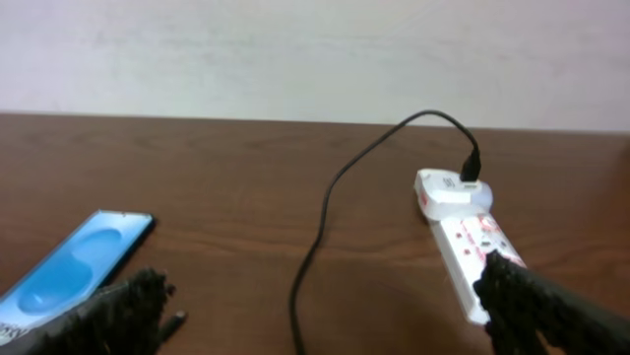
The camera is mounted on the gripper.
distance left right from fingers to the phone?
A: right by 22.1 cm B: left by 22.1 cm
B
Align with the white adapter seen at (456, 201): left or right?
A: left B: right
B
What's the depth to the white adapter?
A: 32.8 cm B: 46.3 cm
A
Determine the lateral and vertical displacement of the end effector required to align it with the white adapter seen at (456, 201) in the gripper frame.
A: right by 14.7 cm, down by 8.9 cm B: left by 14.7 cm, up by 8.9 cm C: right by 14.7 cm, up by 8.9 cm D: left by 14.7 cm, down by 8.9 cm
A
